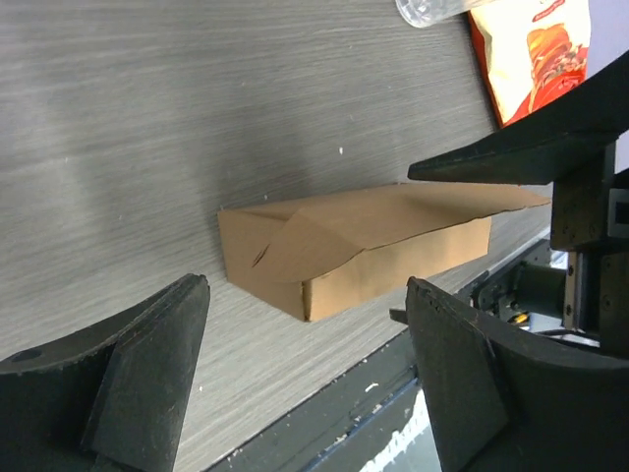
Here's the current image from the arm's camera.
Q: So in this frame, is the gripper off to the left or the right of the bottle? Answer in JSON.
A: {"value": "left"}
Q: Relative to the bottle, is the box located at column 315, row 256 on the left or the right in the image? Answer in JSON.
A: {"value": "left"}
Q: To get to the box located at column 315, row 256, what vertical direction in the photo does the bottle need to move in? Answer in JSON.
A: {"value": "down"}
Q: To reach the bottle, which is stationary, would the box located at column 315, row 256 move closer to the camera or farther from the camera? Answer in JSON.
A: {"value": "farther"}
